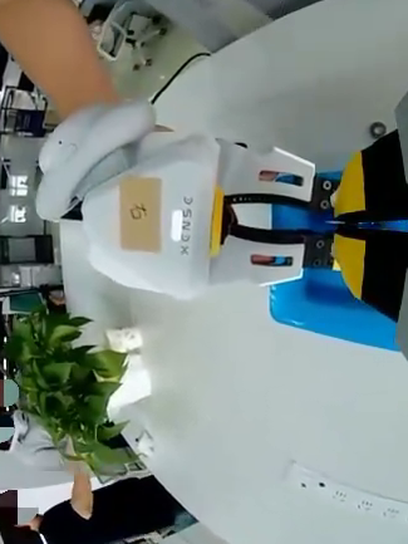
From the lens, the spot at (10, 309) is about 126.6 centimeters away.
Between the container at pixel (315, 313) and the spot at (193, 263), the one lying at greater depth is the container at pixel (315, 313).
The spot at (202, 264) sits 9.7 centimeters from the camera.
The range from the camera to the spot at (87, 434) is 43.1 centimeters.
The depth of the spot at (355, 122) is 17.6 centimeters.
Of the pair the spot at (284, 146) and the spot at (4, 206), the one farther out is the spot at (4, 206).
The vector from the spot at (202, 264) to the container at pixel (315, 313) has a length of 15.7 centimeters.
